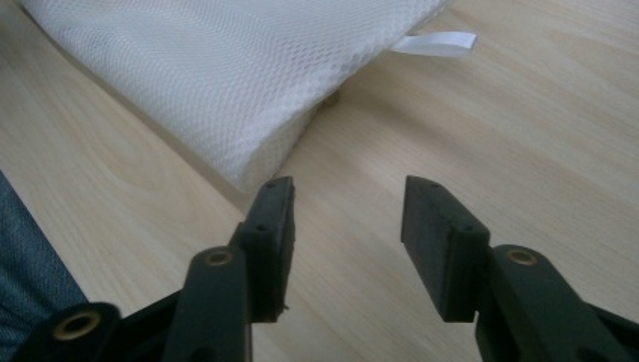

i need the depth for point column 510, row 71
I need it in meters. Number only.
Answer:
0.164
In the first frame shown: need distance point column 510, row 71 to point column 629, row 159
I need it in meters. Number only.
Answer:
0.064
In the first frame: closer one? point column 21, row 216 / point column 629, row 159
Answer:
point column 629, row 159
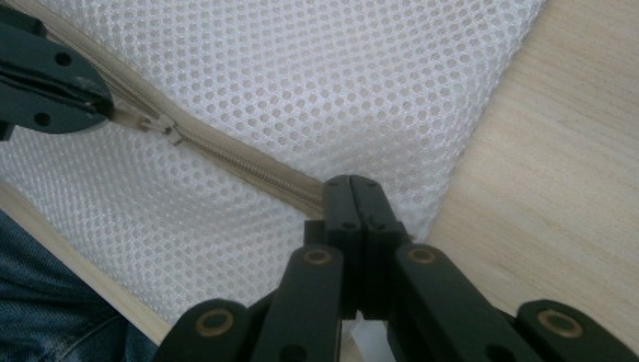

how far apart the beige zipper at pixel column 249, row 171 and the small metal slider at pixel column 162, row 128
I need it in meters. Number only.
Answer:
0.037
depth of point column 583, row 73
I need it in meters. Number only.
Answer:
0.101
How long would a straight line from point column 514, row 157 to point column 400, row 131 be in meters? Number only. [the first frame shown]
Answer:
0.053
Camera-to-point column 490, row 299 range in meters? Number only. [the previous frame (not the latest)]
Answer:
0.068
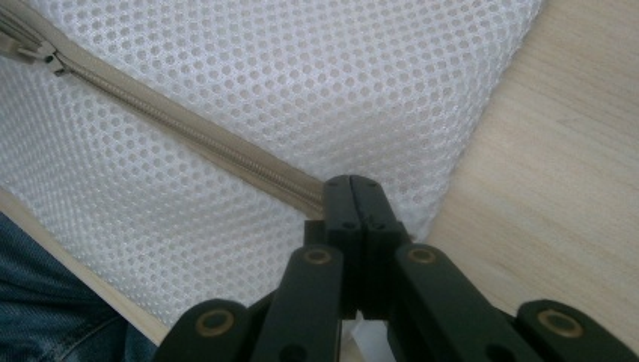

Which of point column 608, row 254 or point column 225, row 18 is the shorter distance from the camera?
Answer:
point column 608, row 254
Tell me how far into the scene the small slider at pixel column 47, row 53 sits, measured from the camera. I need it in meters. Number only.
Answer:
0.117
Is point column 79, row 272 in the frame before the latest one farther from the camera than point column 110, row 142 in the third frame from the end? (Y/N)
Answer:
N
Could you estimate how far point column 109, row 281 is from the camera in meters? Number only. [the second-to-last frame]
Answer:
0.127
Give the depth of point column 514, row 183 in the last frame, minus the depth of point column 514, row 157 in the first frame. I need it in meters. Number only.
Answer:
-0.046
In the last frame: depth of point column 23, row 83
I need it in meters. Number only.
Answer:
0.127
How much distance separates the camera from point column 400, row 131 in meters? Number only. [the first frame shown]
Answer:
0.161
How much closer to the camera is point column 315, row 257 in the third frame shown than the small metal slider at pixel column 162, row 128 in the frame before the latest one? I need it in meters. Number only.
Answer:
0.053
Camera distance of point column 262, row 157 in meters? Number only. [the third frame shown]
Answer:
0.114
